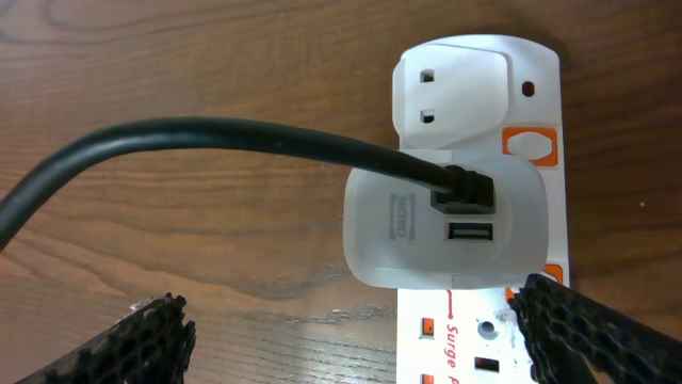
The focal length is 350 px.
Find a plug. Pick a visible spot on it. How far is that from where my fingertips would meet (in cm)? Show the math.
Where the fingertips would meet: at (336, 317), depth ~ 9.5 cm
Plug: at (416, 246), depth ~ 11.5 cm
Ahead = object depth - fingertip depth = 11.5 - 9.5 = 2.0 cm
Right of the fingertips ~ 2.6 cm
Down from the fingertips ~ -1.6 cm
Distance = sqrt(ahead**2 + right**2 + down**2) = sqrt(2.0**2 + 2.6**2 + (-1.6)**2) = 3.6 cm
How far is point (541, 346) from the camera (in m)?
0.074
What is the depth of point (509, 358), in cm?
12.9
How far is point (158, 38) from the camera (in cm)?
26.0
